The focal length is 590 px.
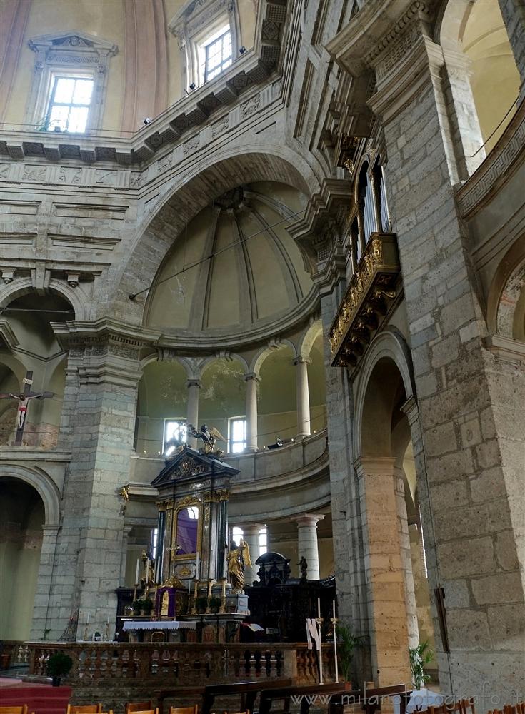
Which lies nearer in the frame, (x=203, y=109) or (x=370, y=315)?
(x=370, y=315)

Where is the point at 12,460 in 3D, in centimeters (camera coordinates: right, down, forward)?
(-705, 293, 1675)

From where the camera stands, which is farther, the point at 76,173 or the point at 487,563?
the point at 76,173

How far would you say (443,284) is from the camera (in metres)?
6.82

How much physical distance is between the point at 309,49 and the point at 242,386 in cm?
1224

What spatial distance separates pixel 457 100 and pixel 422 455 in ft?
14.8

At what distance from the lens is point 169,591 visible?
1406 centimetres

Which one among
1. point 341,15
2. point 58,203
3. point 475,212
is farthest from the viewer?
point 58,203

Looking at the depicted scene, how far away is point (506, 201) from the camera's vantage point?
6262mm

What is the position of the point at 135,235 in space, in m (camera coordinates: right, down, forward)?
(-4.14, -3.94, 19.34)

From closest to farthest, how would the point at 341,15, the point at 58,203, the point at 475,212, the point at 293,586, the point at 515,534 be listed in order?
the point at 515,534
the point at 475,212
the point at 341,15
the point at 293,586
the point at 58,203

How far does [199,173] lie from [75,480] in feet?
32.3

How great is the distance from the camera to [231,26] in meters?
20.7

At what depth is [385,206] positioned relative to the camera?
9.18m

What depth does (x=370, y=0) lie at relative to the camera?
8.17 m

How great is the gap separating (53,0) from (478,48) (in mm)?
20027

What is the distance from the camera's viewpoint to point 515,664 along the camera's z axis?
5.09m

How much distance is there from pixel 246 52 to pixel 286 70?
2.65 m

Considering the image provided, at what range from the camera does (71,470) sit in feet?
55.0

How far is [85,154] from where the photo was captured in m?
20.0

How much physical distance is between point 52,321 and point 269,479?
944cm

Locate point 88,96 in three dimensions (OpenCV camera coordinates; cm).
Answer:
(-652, -977, 2222)

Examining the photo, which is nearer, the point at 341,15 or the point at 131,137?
the point at 341,15
